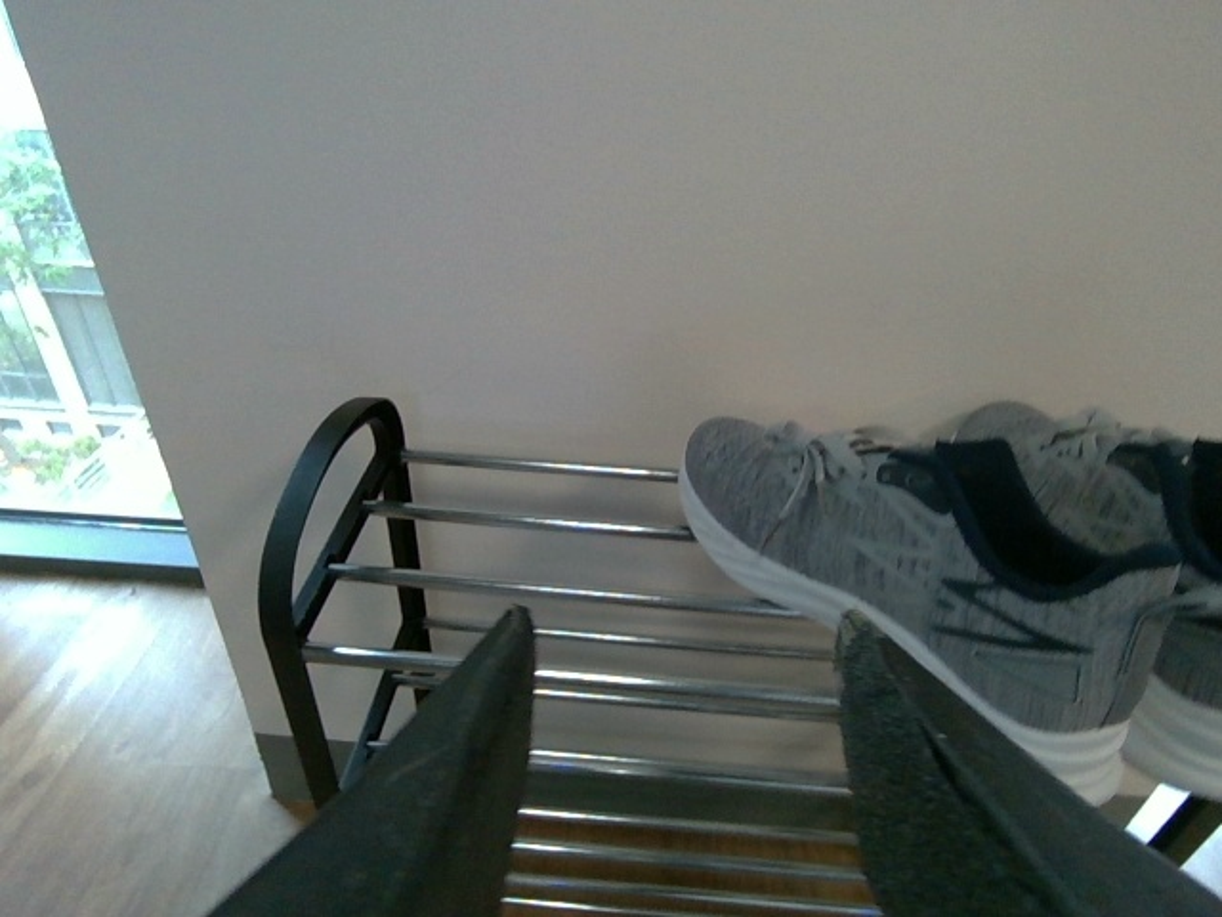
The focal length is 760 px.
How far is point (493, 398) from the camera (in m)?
0.524
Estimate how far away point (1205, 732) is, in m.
0.309
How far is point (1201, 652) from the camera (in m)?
0.301
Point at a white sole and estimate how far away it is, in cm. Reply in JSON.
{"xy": [1173, 744], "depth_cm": 31.7}
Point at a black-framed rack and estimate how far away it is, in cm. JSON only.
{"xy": [697, 877], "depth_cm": 74.7}
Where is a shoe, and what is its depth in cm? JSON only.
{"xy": [936, 543], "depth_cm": 32.8}
